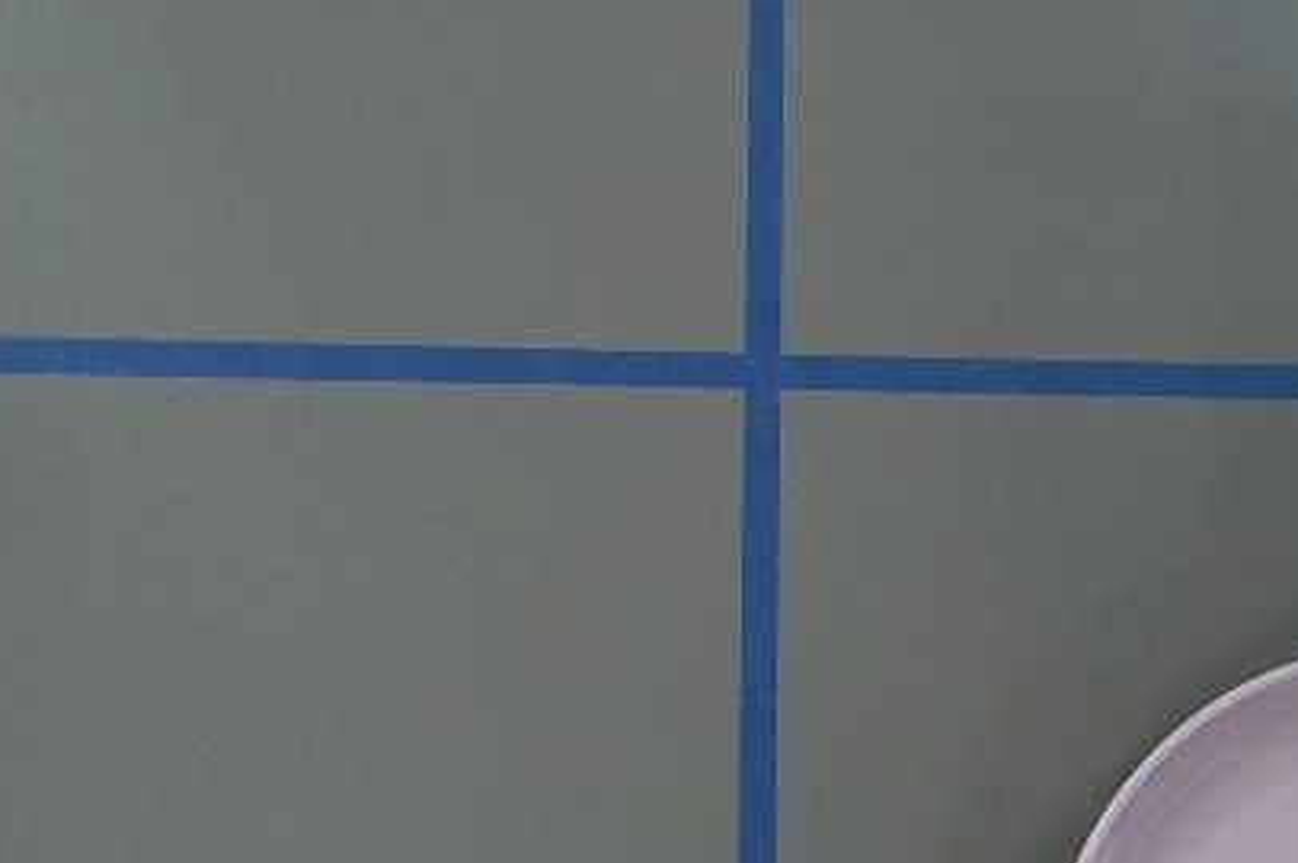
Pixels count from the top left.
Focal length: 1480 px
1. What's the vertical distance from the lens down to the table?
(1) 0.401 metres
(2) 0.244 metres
1
